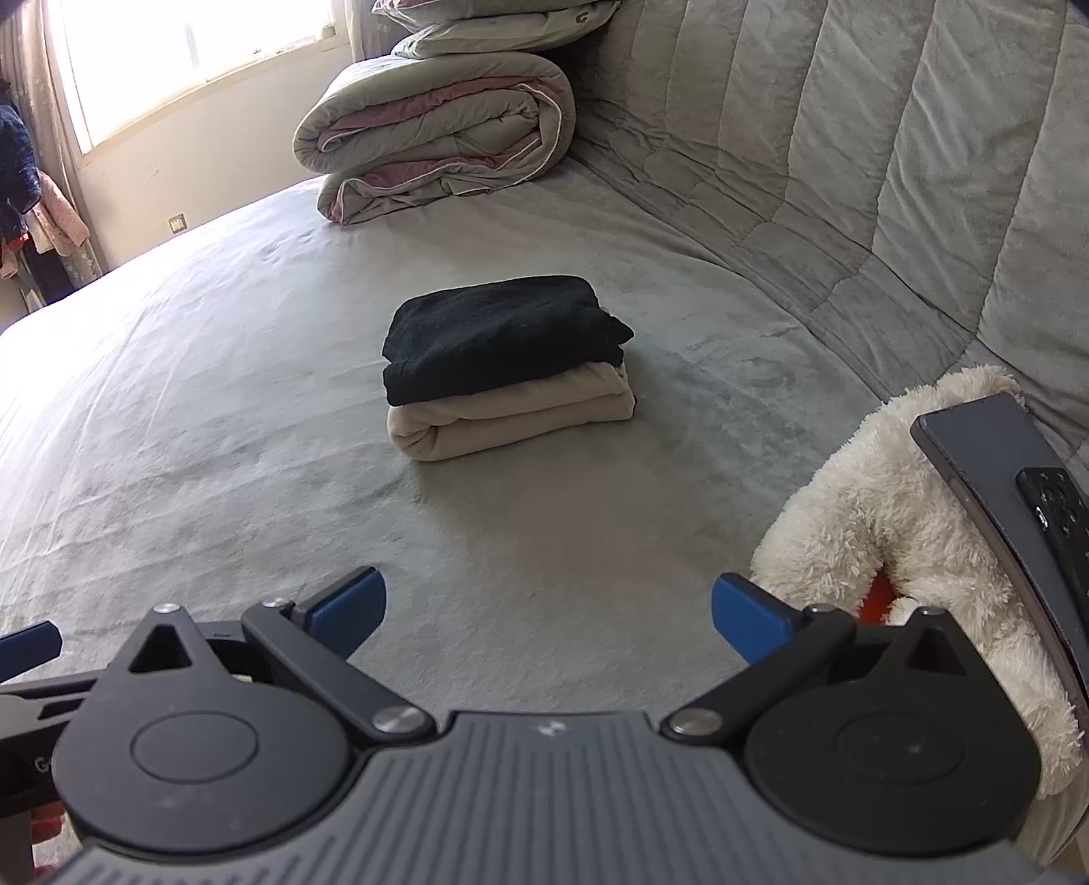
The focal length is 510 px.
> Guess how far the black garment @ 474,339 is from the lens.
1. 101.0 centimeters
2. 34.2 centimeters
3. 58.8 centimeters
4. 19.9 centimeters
2.
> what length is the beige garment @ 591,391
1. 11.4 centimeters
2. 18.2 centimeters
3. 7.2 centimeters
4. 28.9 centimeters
2.
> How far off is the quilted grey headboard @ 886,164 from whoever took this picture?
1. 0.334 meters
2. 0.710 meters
1.
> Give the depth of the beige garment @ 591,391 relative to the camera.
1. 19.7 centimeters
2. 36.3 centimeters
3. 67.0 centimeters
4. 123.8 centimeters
2.
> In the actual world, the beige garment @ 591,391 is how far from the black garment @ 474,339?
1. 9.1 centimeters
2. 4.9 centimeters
1.
